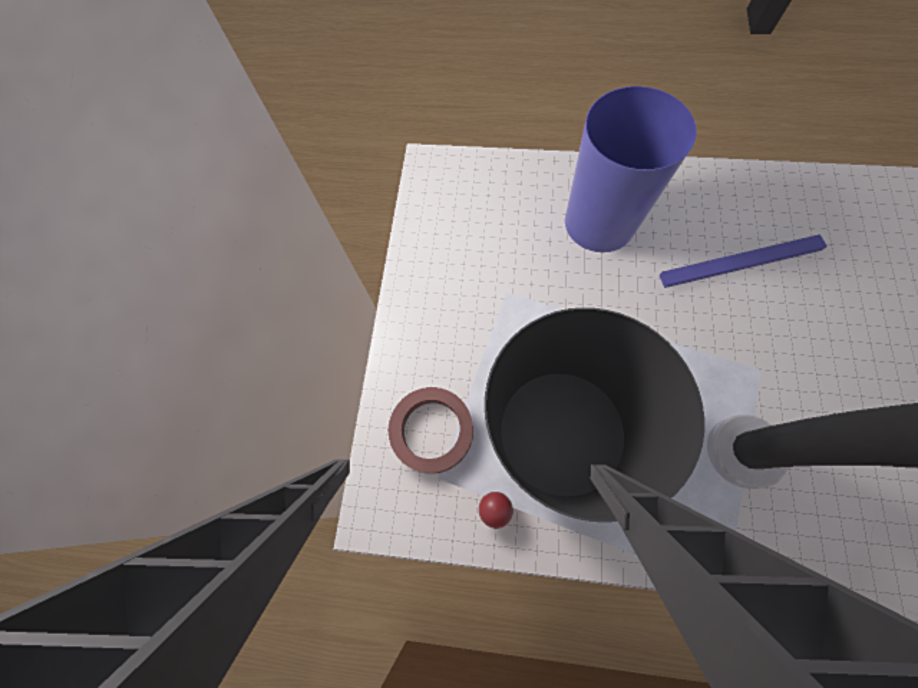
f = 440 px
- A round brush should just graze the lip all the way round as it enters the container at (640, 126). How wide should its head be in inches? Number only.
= 4.9
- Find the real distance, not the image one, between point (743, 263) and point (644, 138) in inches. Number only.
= 9.2
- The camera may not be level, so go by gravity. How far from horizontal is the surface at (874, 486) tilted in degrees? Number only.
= 0
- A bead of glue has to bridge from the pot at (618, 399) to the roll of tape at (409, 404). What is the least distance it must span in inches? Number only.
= 1.3
